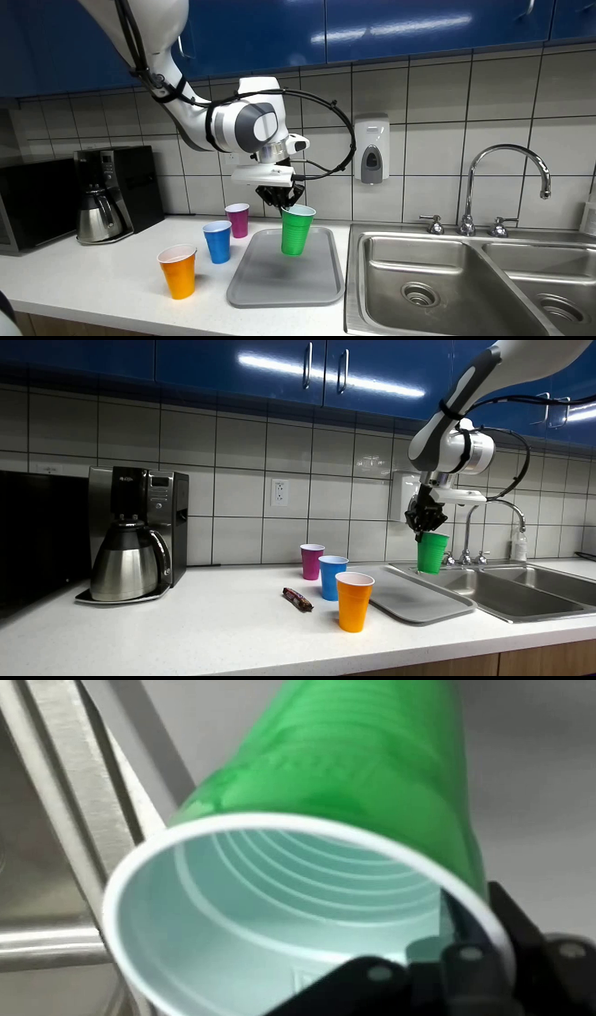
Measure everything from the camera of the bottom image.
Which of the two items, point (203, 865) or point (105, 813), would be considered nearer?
point (203, 865)

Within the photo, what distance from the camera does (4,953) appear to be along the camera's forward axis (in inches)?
23.33

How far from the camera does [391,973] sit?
0.120m

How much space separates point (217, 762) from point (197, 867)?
0.174m

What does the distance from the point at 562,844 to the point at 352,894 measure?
215 millimetres

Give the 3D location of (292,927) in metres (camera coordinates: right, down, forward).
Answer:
(-0.002, 0.024, 0.202)

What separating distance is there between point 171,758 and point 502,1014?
0.915 ft

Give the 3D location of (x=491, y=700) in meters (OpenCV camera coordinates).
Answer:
(0.098, -0.075, 0.323)

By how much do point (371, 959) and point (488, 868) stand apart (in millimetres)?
280

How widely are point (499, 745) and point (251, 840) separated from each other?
0.190m

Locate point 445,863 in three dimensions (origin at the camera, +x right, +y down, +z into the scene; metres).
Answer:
(0.029, 0.003, 0.128)

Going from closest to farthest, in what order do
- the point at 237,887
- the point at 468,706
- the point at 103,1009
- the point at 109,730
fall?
the point at 237,887 → the point at 468,706 → the point at 109,730 → the point at 103,1009

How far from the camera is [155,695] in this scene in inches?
13.09

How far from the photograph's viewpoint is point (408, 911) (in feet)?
0.668

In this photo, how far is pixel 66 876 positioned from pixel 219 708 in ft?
0.978

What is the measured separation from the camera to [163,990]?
17.3 cm

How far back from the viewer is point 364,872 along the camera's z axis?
0.694 ft

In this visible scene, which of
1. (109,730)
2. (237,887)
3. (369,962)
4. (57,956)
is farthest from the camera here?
(57,956)

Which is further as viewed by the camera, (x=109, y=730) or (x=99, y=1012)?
(x=99, y=1012)

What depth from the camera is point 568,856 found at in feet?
1.238

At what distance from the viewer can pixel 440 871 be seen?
0.125 metres

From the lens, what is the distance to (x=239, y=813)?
0.127 m

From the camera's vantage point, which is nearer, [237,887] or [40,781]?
[237,887]
